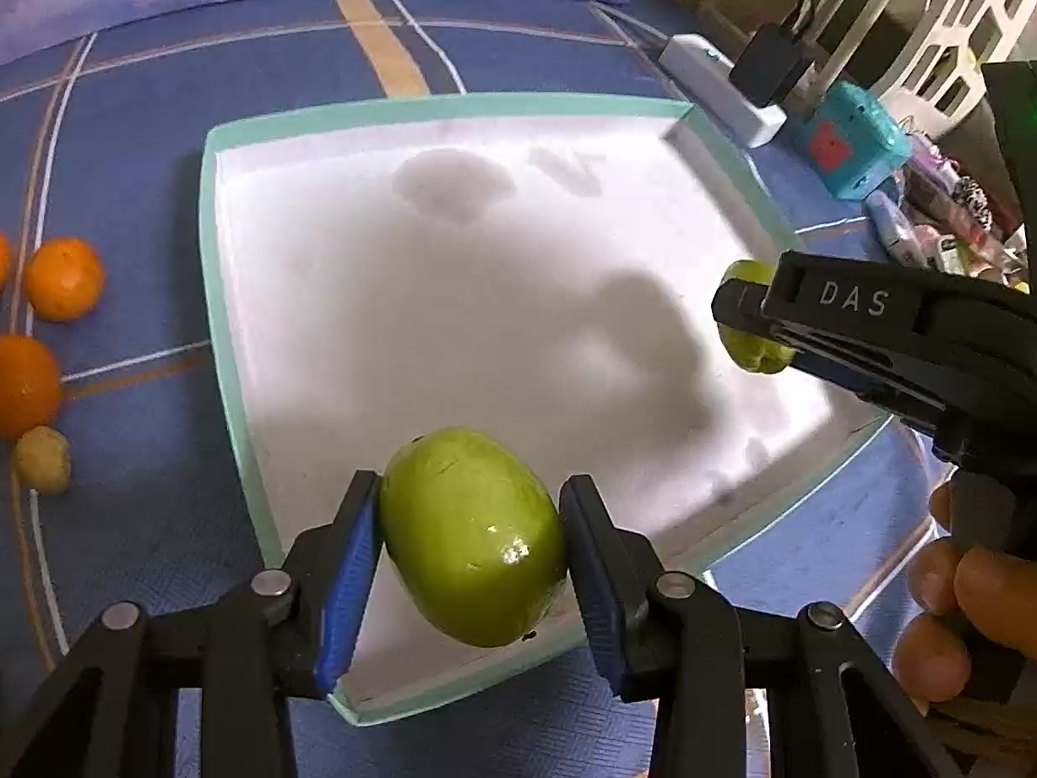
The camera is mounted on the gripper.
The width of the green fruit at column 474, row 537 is 0.036 m.
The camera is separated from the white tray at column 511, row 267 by 0.230 m.
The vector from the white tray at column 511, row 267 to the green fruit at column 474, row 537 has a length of 0.152 m.
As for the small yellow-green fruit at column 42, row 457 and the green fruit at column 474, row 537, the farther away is the small yellow-green fruit.
